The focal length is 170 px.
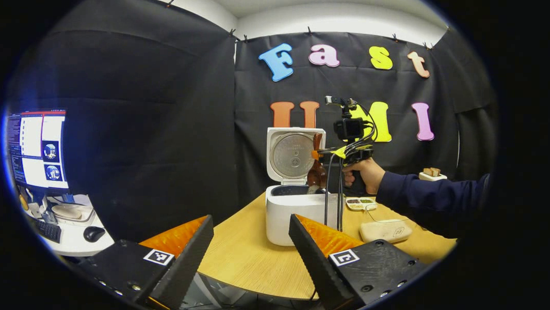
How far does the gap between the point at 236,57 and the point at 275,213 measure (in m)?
1.25

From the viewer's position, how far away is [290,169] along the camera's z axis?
2.099ft

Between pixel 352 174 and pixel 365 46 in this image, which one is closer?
pixel 352 174

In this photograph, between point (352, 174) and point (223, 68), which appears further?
point (223, 68)

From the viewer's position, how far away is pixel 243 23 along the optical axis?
3.661 feet

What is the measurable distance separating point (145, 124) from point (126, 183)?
305 millimetres

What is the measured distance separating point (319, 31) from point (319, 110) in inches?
30.28

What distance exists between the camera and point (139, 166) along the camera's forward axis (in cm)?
52.6

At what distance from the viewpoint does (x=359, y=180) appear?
1.222 feet

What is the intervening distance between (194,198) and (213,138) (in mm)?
400

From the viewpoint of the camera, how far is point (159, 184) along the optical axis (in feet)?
2.00

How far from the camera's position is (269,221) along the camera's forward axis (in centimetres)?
40.3

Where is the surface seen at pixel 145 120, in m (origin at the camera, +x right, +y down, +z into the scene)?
(-0.559, -0.163, 0.540)

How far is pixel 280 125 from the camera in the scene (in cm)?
102.0

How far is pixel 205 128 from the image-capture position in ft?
2.74

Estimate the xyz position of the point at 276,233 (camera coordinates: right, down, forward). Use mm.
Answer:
(8, 238, 398)

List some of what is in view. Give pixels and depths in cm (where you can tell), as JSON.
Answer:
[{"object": "white rice cooker", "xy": [295, 210], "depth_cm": 37.5}, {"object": "toaster", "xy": [432, 174]}, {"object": "mouse", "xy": [94, 235]}, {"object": "table", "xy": [243, 262], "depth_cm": 33.2}, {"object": "dark wooden spoon", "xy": [315, 173]}, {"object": "beige dish", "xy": [386, 230]}]

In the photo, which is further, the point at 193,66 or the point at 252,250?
the point at 193,66
